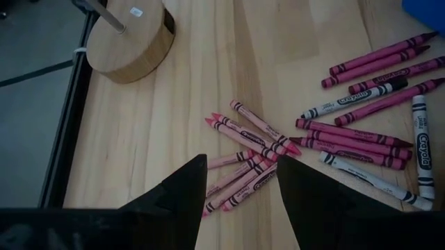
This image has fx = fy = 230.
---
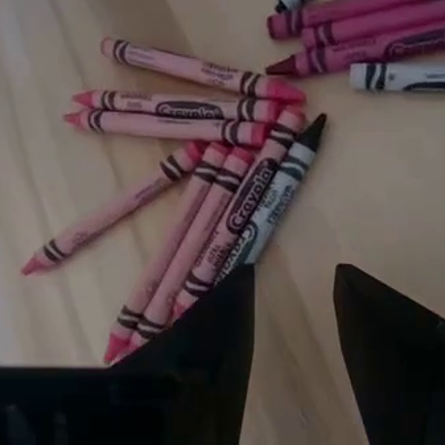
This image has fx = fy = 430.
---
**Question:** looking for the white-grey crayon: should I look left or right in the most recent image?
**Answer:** Right.

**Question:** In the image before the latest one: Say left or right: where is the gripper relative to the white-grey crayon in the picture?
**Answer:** Left.

